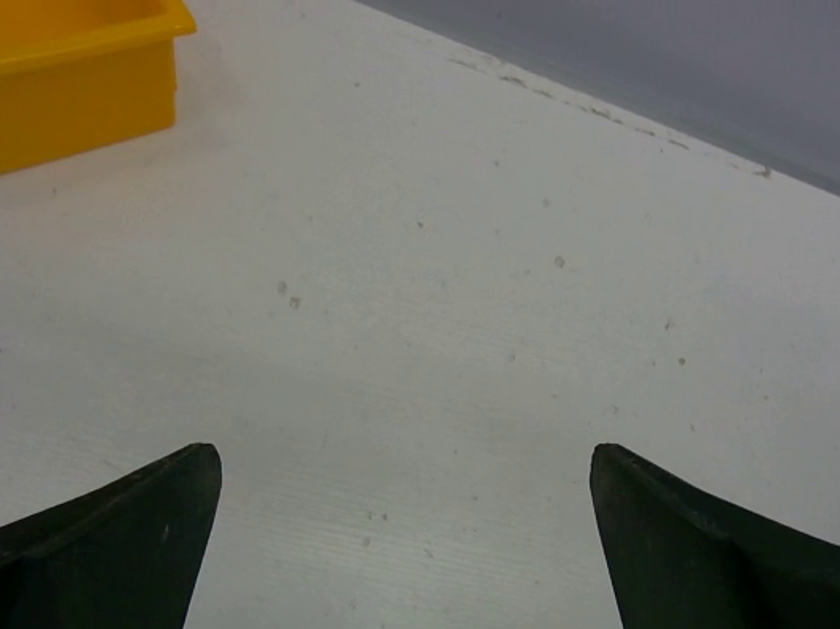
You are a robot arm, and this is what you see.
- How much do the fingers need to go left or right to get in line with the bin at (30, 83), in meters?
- left 0.179 m
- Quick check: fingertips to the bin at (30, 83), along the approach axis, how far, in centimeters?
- roughly 21.7 cm
